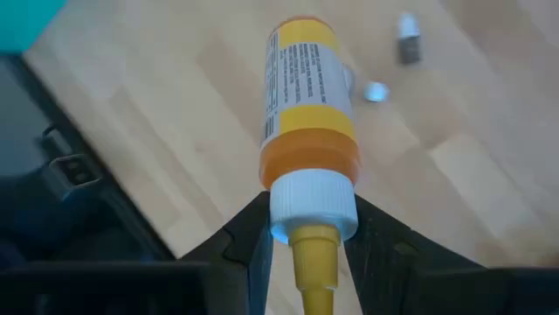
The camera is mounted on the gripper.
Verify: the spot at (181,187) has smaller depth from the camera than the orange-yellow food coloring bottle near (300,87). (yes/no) no
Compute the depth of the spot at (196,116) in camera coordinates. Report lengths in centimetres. It's roughly 33.9 centimetres from the lens.
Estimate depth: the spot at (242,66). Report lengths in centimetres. Its depth is about 31.8 centimetres.
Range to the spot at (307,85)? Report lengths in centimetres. 10.4 centimetres from the camera.
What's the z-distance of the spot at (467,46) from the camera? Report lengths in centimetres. Close to 27.2 centimetres.
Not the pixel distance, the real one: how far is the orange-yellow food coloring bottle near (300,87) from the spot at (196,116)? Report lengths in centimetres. I get 25.9 centimetres.
